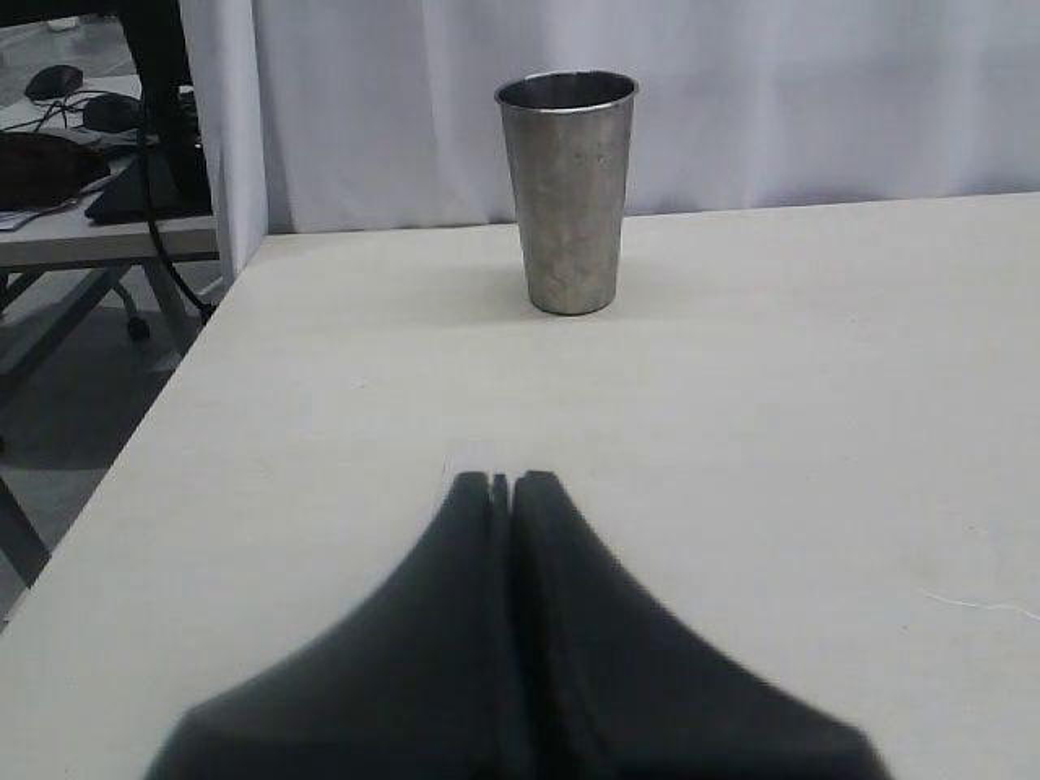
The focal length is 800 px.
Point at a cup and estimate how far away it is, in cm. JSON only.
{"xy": [566, 189], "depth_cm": 49.7}
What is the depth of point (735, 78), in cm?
63.1
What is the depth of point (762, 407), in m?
0.453
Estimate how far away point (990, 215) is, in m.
0.634
